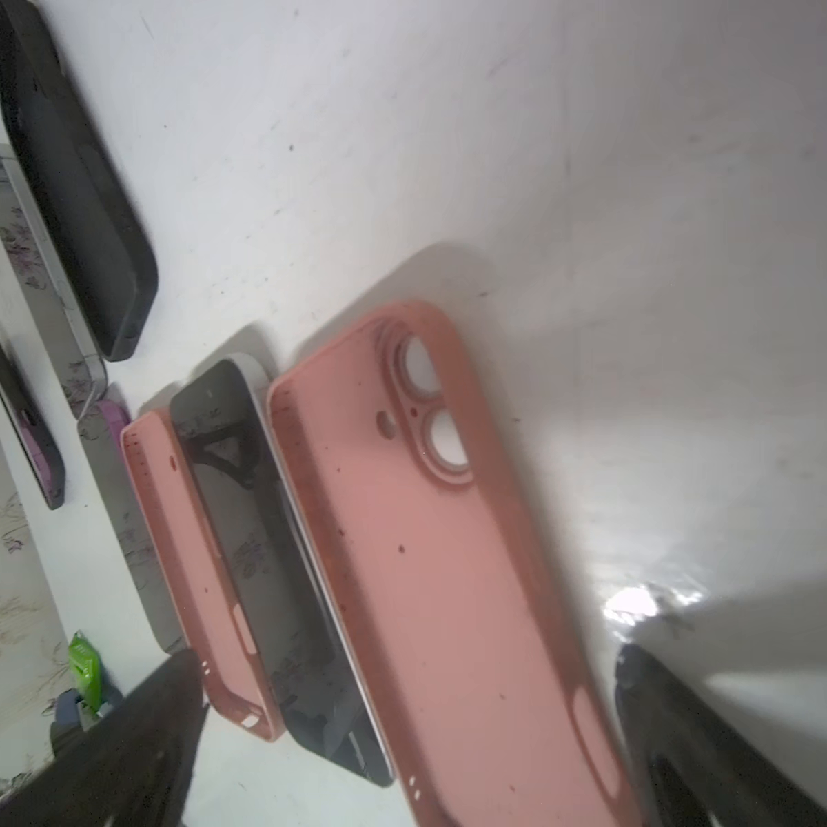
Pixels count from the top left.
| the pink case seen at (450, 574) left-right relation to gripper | right |
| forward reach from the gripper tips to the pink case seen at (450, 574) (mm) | 29 |
